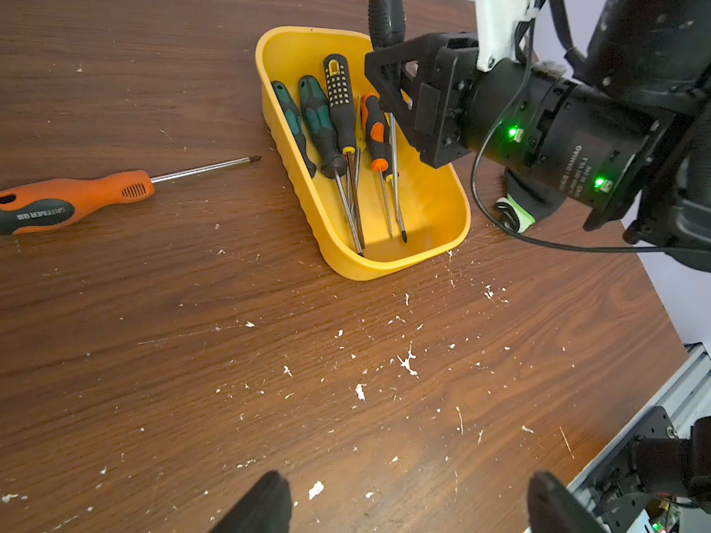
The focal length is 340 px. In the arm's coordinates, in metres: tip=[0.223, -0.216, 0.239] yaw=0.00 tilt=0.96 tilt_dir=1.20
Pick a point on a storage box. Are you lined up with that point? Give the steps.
Storage box: at (317, 218)
Spot straight below the gripper: (278, 452)
Offset right in the picture ≈ 0.001 m
Offset up in the picture ≈ 0.177 m
Picture right, in the arm's axes = (cos(yaw), sin(yaw)) = (cos(0.00), sin(0.00)) = (1.000, 0.000)
Picture up, in the arm's axes = (-sin(yaw), cos(yaw)) = (0.000, 1.000)
Move = offset right × picture right + offset up × picture up = 0.001 × (1.000, 0.000) + 0.177 × (0.000, 1.000) = (0.001, 0.177) m
New position = tip + move = (0.223, -0.216) + (0.001, 0.177) = (0.224, -0.039) m
Length of the move = √(0.001² + 0.177²) = 0.177 m
Lined up (within 0.02 m)? 0.177 ≥ 0.02, so no
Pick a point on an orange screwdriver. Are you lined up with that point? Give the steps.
Orange screwdriver: at (66, 202)
Spot straight below the gripper: (278, 452)
Offset right in the picture ≈ -0.170 m
Offset up in the picture ≈ 0.155 m
Picture right, in the arm's axes = (cos(yaw), sin(yaw)) = (cos(0.00), sin(0.00)) = (1.000, 0.000)
Picture up, in the arm's axes = (-sin(yaw), cos(yaw)) = (0.000, 1.000)
Move = offset right × picture right + offset up × picture up = -0.170 × (1.000, 0.000) + 0.155 × (0.000, 1.000) = (-0.170, 0.155) m
New position = tip + move = (0.223, -0.216) + (-0.170, 0.155) = (0.053, -0.061) m
Length of the move = √((-0.170)² + 0.155²) = 0.230 m
Lined up (within 0.02 m)? 0.230 ≥ 0.02, so no
